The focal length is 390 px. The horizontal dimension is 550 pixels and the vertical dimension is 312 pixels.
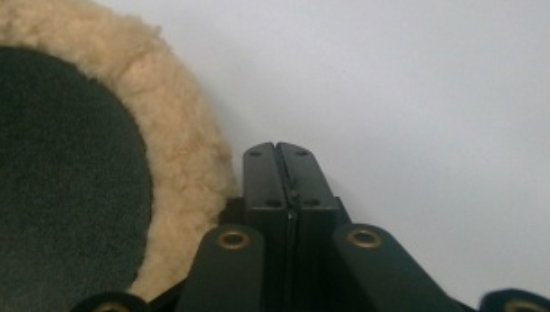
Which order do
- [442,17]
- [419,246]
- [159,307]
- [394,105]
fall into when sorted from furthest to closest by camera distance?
1. [442,17]
2. [394,105]
3. [419,246]
4. [159,307]

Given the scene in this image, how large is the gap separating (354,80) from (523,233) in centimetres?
7.0

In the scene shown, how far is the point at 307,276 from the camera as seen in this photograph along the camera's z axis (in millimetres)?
79

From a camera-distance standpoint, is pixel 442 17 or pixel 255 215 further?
pixel 442 17

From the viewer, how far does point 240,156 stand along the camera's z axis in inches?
3.98

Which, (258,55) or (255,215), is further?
(258,55)

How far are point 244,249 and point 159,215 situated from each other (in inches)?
1.24

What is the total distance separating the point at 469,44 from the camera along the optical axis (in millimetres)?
155

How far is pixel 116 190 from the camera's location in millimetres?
92

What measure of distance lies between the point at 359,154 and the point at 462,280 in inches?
1.78

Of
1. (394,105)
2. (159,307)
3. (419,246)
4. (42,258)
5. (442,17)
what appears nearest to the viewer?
(159,307)

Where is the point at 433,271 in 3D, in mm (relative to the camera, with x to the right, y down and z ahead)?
(44, 32, 114)

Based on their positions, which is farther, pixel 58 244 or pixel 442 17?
pixel 442 17

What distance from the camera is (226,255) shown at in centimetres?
6.5

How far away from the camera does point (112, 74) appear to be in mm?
104

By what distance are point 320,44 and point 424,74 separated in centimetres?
3.9

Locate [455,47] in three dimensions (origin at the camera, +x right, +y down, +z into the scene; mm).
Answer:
(67, -41, 153)

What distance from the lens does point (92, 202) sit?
90 mm

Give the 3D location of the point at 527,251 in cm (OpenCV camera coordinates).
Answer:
(7.4, 2.8, 12.2)

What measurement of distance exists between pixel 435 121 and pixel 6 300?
13.2 centimetres

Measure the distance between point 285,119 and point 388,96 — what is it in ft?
0.12

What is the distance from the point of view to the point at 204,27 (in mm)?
138

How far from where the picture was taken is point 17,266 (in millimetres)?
82
